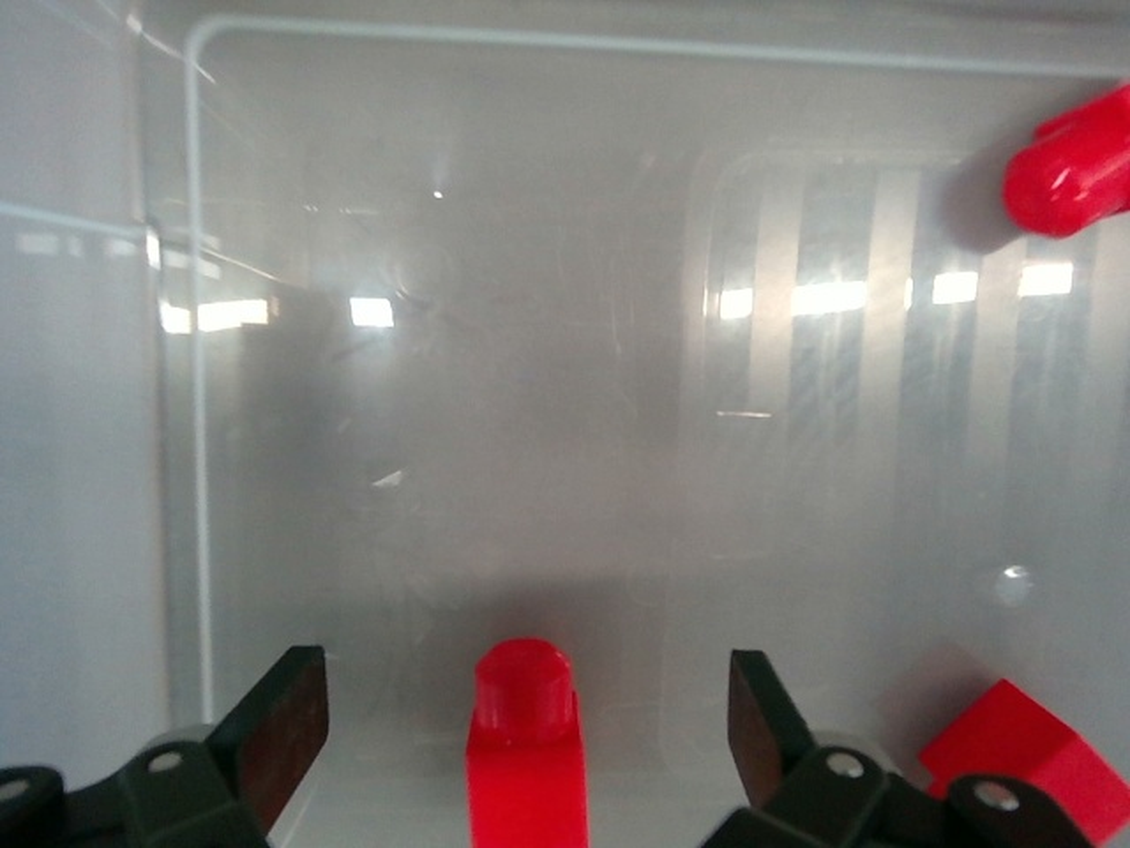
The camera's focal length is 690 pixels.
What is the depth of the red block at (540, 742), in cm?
18.4
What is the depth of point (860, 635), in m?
0.211
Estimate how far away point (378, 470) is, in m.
0.201
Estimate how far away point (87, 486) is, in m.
0.200
